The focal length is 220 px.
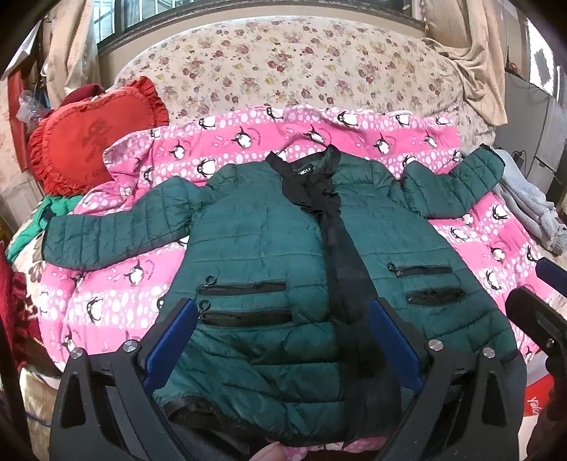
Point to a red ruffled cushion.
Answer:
[92, 134]

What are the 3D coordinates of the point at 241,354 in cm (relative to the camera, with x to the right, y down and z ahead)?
(-4.4, 12.4, 20.7)

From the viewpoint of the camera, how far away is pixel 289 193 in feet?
1.453

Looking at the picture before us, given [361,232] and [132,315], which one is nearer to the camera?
[132,315]

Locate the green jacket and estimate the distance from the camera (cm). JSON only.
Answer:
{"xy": [269, 254], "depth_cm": 29.9}

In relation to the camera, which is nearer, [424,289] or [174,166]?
[424,289]

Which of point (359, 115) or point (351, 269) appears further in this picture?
point (359, 115)

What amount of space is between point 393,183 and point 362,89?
28.9 cm

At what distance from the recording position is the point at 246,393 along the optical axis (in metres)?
0.169

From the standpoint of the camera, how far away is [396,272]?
0.273 metres

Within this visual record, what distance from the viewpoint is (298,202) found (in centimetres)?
41.3

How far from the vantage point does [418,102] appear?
49.8 cm

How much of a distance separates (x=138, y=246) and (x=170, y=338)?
33.9 centimetres

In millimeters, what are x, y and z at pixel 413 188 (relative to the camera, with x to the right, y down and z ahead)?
(292, -112, 422)

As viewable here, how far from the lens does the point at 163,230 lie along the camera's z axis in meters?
0.350

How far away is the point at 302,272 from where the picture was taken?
0.274 meters

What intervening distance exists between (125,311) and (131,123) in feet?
1.710

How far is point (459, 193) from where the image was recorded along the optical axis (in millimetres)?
442

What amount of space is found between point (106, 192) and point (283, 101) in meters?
0.523
